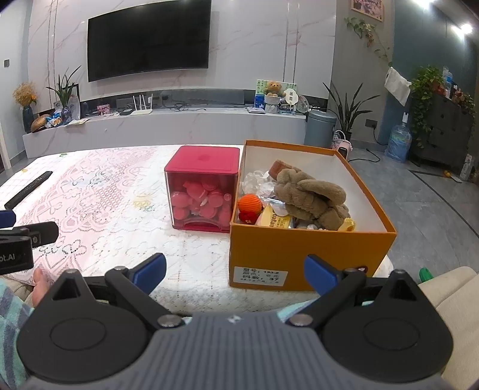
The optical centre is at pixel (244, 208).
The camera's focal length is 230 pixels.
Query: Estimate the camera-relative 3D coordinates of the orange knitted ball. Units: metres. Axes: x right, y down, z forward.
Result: [0.019, 0.002, 0.377]
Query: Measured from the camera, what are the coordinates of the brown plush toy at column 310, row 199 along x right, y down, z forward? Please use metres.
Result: [0.098, -0.004, 0.291]
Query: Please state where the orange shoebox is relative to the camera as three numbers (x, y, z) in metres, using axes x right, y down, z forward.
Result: [0.034, 0.063, 0.252]
